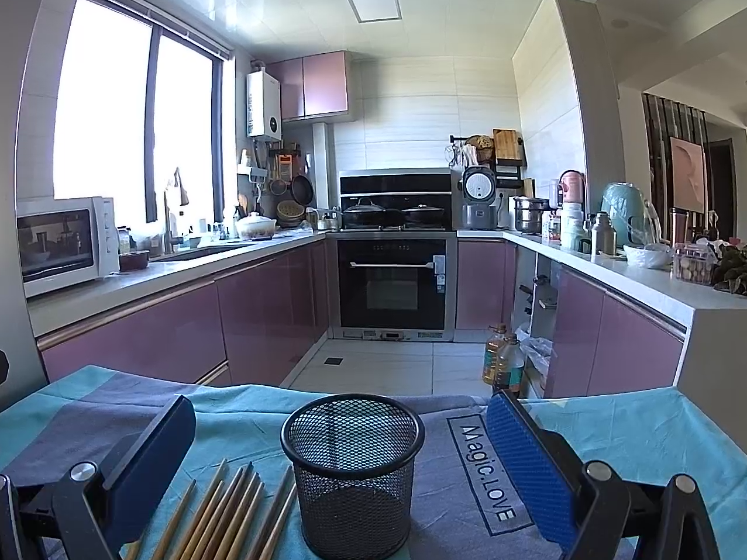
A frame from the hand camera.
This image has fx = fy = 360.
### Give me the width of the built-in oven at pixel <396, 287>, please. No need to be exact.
79 cm

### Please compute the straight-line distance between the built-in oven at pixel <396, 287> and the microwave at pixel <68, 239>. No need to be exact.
196 cm

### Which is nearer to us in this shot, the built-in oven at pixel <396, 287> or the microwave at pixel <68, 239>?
the microwave

